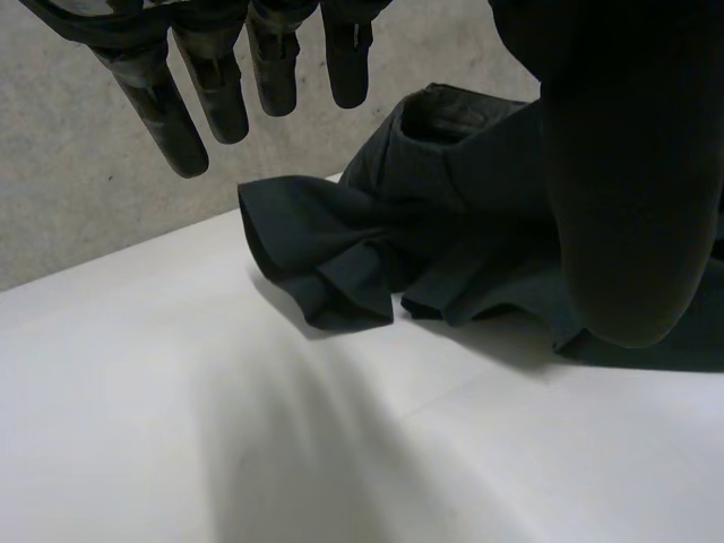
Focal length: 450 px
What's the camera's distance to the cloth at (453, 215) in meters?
It's about 0.314 metres away.
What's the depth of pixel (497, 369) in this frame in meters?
That's 0.253 metres.
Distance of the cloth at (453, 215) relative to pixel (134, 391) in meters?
0.258 metres
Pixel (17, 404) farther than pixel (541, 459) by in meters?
That's about 0.137 metres.
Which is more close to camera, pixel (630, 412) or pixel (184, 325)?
That's pixel (630, 412).
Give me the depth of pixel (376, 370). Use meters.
Roughly 0.275 metres.
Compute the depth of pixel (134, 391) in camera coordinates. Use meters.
It's roughly 0.312 metres from the lens.
